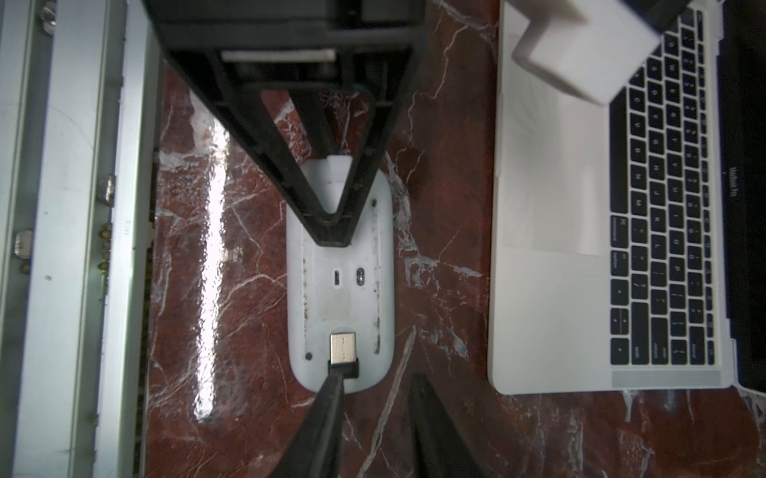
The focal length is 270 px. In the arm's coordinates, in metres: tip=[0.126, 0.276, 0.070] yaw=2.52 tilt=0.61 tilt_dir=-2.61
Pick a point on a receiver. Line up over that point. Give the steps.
Receiver: at (335, 349)
Where the gripper would land: (357, 354)
Offset right in the image: about -0.011 m
Offset up in the image: about 0.002 m
Image right, in the arm's axes = (cos(yaw), sin(yaw)) = (cos(2.52), sin(2.52)) = (-0.813, 0.582)
Image up, in the arm's axes = (-sin(yaw), cos(yaw)) = (-0.582, -0.813)
Move = offset right * image right + offset up * image up = -0.011 * (-0.813, 0.582) + 0.002 * (-0.582, -0.813) = (0.008, -0.008) m
Goal = tip + move = (0.126, 0.276) + (0.008, -0.008) = (0.134, 0.268) m
Length of the move = sqrt(0.008^2 + (-0.008)^2) = 0.011 m
Already lined up (within 0.02 m)? 0.011 < 0.02, so yes
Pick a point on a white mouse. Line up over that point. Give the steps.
White mouse: at (340, 281)
Where the gripper would land: (357, 354)
Offset right in the image: about -0.010 m
Offset up in the image: about 0.032 m
Image right, in the arm's axes = (cos(yaw), sin(yaw)) = (cos(2.52), sin(2.52)) = (-0.813, 0.582)
Image up, in the arm's axes = (-sin(yaw), cos(yaw)) = (-0.582, -0.813)
Move = offset right * image right + offset up * image up = -0.010 * (-0.813, 0.582) + 0.032 * (-0.582, -0.813) = (-0.010, -0.032) m
Goal = tip + move = (0.126, 0.276) + (-0.010, -0.032) = (0.116, 0.244) m
Length of the move = sqrt((-0.010)^2 + (-0.032)^2) = 0.034 m
Already lined up (within 0.02 m)? 0.034 >= 0.02, so no
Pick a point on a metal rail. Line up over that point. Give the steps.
Metal rail: at (74, 247)
Where the gripper would land: (357, 354)
Offset right in the image: about -0.132 m
Offset up in the image: about 0.047 m
Image right, in the arm's axes = (cos(yaw), sin(yaw)) = (cos(2.52), sin(2.52)) = (-0.813, 0.582)
Image up, in the arm's axes = (-sin(yaw), cos(yaw)) = (-0.582, -0.813)
Move = offset right * image right + offset up * image up = -0.132 * (-0.813, 0.582) + 0.047 * (-0.582, -0.813) = (0.080, -0.115) m
Goal = tip + move = (0.126, 0.276) + (0.080, -0.115) = (0.206, 0.161) m
Length of the move = sqrt(0.080^2 + (-0.115)^2) = 0.140 m
Already lined up (within 0.02 m)? 0.140 >= 0.02, so no
